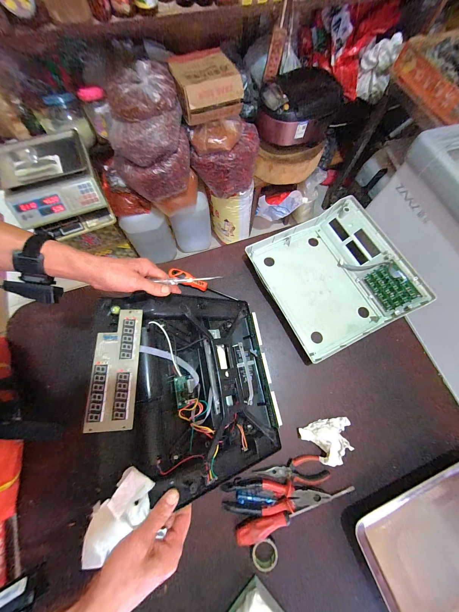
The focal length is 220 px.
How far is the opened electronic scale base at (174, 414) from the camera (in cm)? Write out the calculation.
Edges: (182, 294), (181, 507)
Actual size parallel to the image plane ≈ 38.9 cm
Apparent size = √((182 - 181)² + (507 - 294)²) = 213 px
Distance from the camera = focal length × actual size / apparent size = 220 × 38.9 / 213 = 40.2 cm
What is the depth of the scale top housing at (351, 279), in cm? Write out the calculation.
Edges: (278, 307), (392, 245)
Actual size parallel to the image plane ≈ 34.4 cm
Apparent size = √((392 - 278)² + (307 - 245)²) = 130 px
Distance from the camera = focal length × actual size / apparent size = 220 × 34.4 / 130 = 58.2 cm
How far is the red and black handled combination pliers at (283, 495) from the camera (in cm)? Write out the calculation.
Edges: (223, 500), (330, 500)
Actual size parallel to the image plane ≈ 21.1 cm
Apparent size = 330 - 223 = 107 px
Distance from the camera = focal length × actual size / apparent size = 220 × 21.1 / 107 = 43.4 cm
